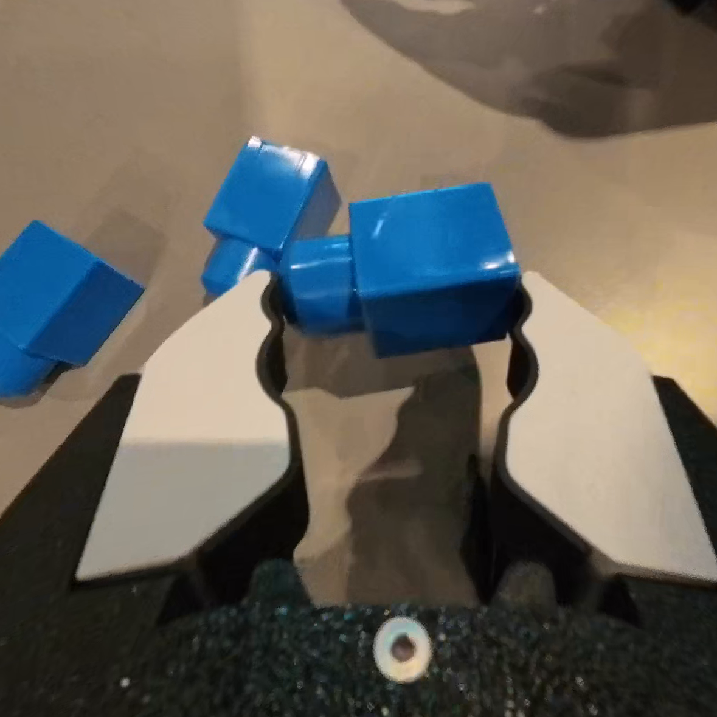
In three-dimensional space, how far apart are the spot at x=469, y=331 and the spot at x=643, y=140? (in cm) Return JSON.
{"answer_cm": 13.3}
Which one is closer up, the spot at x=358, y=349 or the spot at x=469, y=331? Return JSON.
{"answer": "spot at x=469, y=331"}
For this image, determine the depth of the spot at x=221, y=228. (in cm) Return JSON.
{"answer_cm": 16.8}
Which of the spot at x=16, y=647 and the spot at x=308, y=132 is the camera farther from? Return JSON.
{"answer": "spot at x=308, y=132"}
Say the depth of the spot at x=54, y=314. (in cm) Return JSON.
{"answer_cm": 17.2}
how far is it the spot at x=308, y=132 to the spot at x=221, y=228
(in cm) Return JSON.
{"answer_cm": 7.1}
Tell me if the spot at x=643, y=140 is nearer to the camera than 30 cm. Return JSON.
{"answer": true}
